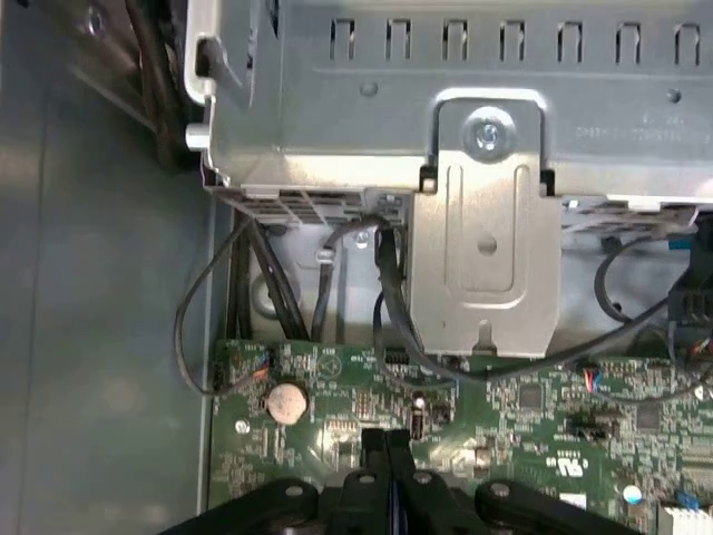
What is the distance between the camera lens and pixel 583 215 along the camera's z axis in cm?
18.0

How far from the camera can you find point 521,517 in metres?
0.10

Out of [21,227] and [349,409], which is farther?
[349,409]

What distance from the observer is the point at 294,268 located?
248 millimetres

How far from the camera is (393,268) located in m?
0.16

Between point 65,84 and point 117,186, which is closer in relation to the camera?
point 65,84

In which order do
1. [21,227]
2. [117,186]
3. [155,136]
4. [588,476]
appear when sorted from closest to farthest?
[21,227]
[117,186]
[155,136]
[588,476]

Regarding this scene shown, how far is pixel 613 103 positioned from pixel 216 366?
0.663 feet

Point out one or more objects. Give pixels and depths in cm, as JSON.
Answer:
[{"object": "round coin battery", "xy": [287, 402], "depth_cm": 22.2}]

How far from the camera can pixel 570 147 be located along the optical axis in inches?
5.70

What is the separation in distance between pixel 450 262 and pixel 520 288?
2.4cm

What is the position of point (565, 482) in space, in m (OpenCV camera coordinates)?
(0.106, 0.105, 0.219)

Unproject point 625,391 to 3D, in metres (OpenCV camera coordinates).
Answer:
(0.136, 0.060, 0.220)

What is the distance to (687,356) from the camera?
0.703 ft

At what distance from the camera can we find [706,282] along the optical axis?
0.528 feet

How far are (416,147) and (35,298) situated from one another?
0.12 m

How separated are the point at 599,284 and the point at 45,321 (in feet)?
0.72

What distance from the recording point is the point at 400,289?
6.16 inches
